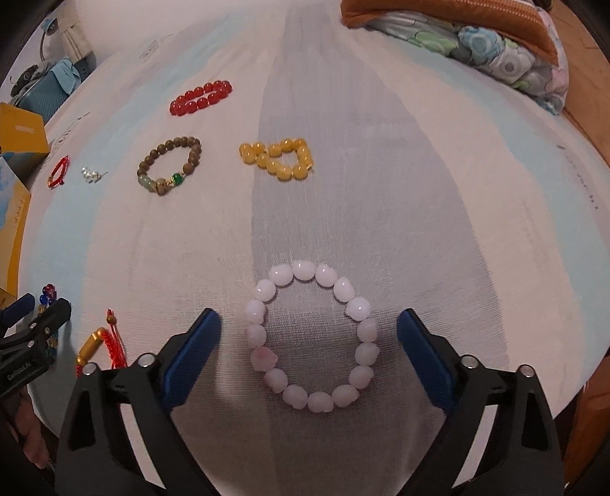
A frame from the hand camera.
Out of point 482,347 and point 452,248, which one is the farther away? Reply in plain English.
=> The farther one is point 452,248.
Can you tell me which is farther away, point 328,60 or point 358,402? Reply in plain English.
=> Point 328,60 lies farther out.
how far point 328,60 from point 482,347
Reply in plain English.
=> roughly 40.2 cm
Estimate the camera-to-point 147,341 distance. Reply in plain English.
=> I'd say 10.3 cm.
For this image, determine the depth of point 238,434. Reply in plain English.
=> Depth: 8.6 cm.
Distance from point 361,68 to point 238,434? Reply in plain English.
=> They're about 41.4 cm apart.
